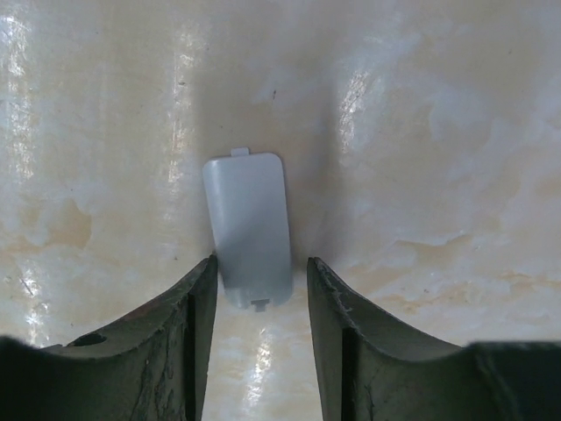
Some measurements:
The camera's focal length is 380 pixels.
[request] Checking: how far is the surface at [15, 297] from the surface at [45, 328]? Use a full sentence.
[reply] distance from the surface at [15, 297] to the surface at [45, 328] is roughly 19 millimetres
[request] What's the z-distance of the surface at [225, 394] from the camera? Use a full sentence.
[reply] The camera is separated from the surface at [225, 394] by 186 millimetres.
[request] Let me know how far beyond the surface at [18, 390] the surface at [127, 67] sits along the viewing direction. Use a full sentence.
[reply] The additional distance from the camera to the surface at [127, 67], beyond the surface at [18, 390], is 83 millimetres.
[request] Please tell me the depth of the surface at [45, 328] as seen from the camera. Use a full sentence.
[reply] The surface at [45, 328] appears at a camera distance of 163 millimetres.
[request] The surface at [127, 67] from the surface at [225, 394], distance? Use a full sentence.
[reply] A string stretched from the surface at [127, 67] to the surface at [225, 394] would measure 153 millimetres.
